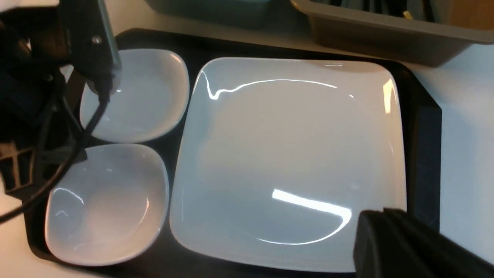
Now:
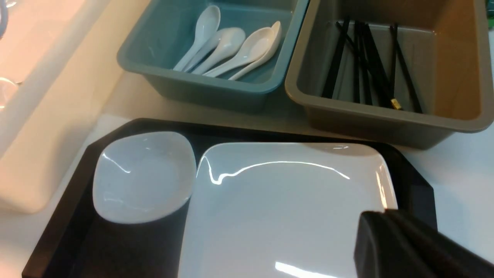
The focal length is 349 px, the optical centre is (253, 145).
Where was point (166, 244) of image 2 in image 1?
[163, 162]
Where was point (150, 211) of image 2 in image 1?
[145, 129]
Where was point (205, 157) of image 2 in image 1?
[203, 72]
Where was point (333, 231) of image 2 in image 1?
[334, 151]
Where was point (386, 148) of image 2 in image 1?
[396, 65]
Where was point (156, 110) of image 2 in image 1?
[149, 21]
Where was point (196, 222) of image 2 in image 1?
[192, 141]
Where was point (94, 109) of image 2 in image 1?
hidden
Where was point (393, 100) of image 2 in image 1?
[405, 12]
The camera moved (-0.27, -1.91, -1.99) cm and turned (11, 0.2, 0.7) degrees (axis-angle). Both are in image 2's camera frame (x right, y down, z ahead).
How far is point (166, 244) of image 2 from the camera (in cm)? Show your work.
In image 1: (163, 162)
Lens distortion: small
With the camera's turn undone = (163, 162) rotated by (-11, -0.2, -0.7) degrees = (160, 232)
Disparity in y = 232 - 244 = -12 px
Pixels from centre = 232 - 145 = 87 px
Depth = (focal length * move down - pixels from centre * move ahead) / disparity = (349 * (-1.91) - 87 * (-1.99)) / (-12) = (-666.59 - (-173.13)) / (-12) = -493.46 / (-12) = 41.1 cm
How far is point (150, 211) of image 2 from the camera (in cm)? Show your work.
In image 1: (145, 129)
Lens distortion: small
With the camera's turn undone = (145, 129) rotated by (-11, -0.2, -0.7) degrees = (143, 198)
Disparity in y = 198 - 211 = -13 px
Pixels from centre = 198 - 145 = 53 px
Depth = (focal length * move down - pixels from centre * move ahead) / disparity = (349 * (-1.91) - 53 * (-1.99)) / (-13) = (-666.59 - (-105.47)) / (-13) = -561.12 / (-13) = 43.2 cm
